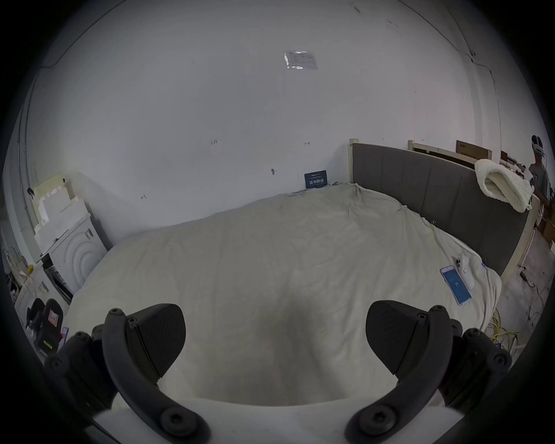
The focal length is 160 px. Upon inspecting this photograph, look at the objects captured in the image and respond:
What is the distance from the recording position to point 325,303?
39.7cm

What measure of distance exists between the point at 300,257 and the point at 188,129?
3.289 ft

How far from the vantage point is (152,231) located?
0.999 m

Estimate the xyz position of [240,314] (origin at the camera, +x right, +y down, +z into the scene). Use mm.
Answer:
(-103, 255, 401)

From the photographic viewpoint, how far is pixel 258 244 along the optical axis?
0.673m

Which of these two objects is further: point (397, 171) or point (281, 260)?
point (397, 171)

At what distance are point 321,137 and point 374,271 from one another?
0.971 metres

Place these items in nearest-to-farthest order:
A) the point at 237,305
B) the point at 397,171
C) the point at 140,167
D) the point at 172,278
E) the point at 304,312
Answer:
the point at 304,312, the point at 237,305, the point at 172,278, the point at 397,171, the point at 140,167

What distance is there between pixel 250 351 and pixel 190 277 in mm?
365

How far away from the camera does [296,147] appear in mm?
1051

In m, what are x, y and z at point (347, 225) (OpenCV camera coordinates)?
(0.302, 0.014, 0.669)

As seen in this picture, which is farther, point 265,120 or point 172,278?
point 265,120

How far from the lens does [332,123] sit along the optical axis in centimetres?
100.9

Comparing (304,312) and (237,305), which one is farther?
(237,305)

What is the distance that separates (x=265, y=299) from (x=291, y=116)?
1062 millimetres

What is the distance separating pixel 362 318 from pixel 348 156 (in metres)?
1.145

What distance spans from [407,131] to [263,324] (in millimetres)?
1909

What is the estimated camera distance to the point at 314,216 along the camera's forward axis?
78.8cm

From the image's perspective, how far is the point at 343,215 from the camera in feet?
2.436

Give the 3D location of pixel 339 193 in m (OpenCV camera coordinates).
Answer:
(0.383, -0.180, 0.967)

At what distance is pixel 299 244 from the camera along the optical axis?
0.628 metres

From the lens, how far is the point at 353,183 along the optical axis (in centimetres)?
106.5

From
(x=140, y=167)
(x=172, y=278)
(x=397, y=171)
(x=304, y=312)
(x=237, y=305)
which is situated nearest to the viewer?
(x=304, y=312)
